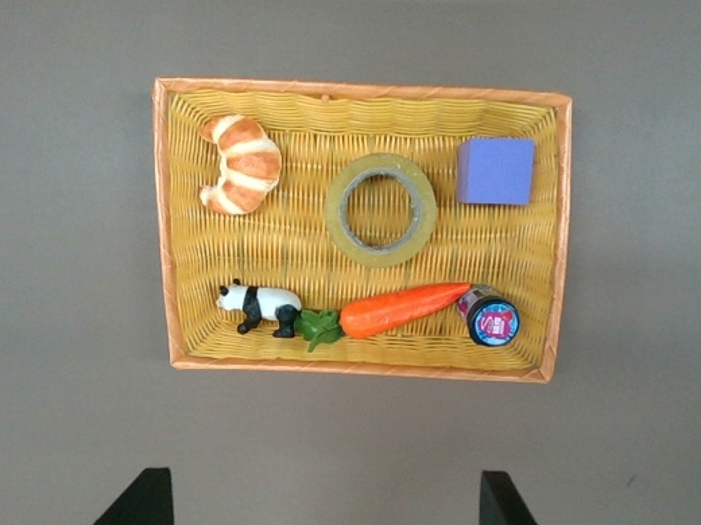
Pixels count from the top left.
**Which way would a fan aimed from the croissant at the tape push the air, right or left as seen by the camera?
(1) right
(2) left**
1

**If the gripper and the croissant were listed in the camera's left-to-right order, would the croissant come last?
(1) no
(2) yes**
1

